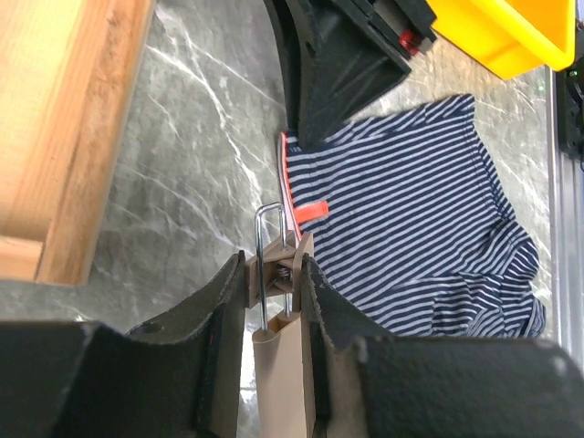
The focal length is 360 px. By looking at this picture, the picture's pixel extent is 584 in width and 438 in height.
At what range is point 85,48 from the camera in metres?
0.206

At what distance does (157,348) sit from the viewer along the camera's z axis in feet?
0.154

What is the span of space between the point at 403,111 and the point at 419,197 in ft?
0.252

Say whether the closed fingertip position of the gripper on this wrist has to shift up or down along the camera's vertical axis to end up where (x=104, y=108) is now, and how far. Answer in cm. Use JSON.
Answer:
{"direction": "up", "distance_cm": 6.9}

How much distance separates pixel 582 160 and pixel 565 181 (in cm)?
4.2

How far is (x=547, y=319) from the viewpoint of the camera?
37.5cm

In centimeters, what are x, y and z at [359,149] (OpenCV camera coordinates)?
(5.6, -5.8, 28.7)

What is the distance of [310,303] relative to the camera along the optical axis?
97mm

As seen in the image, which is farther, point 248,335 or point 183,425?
point 248,335

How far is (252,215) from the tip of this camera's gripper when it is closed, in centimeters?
9.8

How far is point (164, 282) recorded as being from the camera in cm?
21.3

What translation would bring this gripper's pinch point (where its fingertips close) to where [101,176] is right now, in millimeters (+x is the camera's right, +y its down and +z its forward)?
(-78, -38, 9)

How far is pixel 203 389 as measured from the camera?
0.071 metres

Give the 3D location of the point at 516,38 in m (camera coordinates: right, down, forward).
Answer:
(0.207, -0.168, 0.325)

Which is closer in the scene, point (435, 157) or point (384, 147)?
point (384, 147)

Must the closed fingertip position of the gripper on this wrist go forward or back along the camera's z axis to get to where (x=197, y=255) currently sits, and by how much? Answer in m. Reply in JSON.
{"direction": "forward", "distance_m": 0.074}

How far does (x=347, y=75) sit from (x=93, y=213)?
0.492 feet

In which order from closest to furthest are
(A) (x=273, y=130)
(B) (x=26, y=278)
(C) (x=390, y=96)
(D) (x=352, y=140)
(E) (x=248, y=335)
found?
(B) (x=26, y=278)
(E) (x=248, y=335)
(A) (x=273, y=130)
(D) (x=352, y=140)
(C) (x=390, y=96)

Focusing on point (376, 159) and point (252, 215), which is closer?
point (252, 215)

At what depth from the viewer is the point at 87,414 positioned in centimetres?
3.7

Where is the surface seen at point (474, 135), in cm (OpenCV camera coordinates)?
(18.7, -8.7, 36.0)

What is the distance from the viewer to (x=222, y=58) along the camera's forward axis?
249 mm

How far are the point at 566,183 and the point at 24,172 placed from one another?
21.00 inches

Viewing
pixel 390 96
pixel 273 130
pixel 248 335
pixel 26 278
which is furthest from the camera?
pixel 390 96

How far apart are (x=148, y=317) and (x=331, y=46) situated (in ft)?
0.589

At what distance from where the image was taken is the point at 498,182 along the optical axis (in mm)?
365

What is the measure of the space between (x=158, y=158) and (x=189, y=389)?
0.185m
